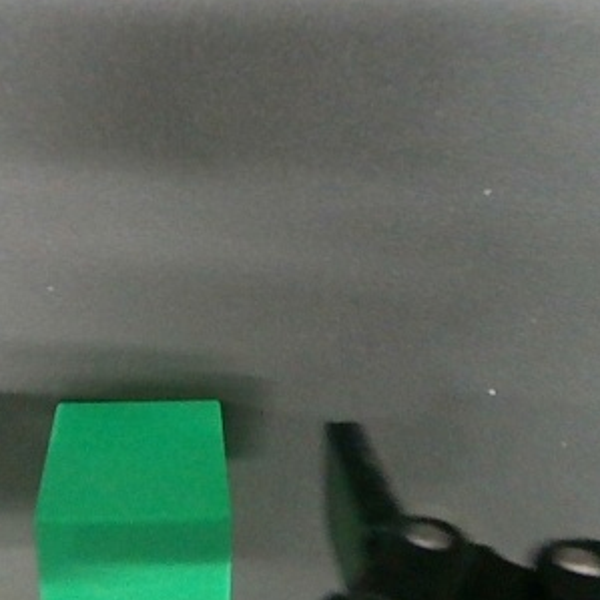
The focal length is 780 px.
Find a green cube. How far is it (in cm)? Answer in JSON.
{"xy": [135, 496], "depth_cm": 13.6}
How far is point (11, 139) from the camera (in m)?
0.14
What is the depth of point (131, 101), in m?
0.14
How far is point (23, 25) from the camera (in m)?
0.14
